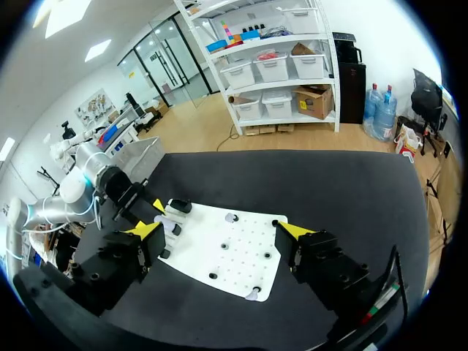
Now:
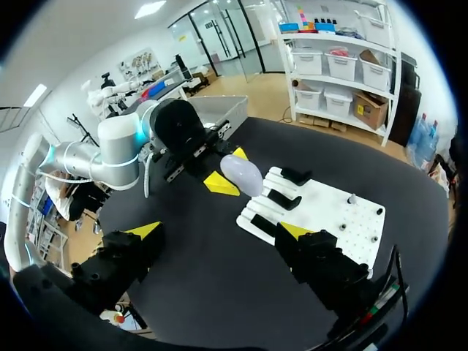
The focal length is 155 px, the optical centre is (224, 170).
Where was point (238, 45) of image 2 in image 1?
[180, 73]
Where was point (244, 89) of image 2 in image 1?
[194, 114]
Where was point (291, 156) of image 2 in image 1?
[189, 185]
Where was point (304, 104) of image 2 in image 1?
[246, 117]
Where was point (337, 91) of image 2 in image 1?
[275, 94]
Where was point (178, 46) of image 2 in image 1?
[129, 83]
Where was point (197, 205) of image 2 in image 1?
hidden
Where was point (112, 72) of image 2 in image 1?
[70, 120]
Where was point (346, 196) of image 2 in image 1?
[233, 214]
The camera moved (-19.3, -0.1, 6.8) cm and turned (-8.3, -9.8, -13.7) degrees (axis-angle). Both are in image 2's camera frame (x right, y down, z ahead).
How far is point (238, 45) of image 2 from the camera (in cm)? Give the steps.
Same point in image 1: (180, 73)
Lens distortion: too large to triangulate
Depth ≈ 235.0 cm
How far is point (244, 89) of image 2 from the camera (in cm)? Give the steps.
Same point in image 1: (194, 114)
Lens distortion: too large to triangulate
Depth ≈ 264.7 cm
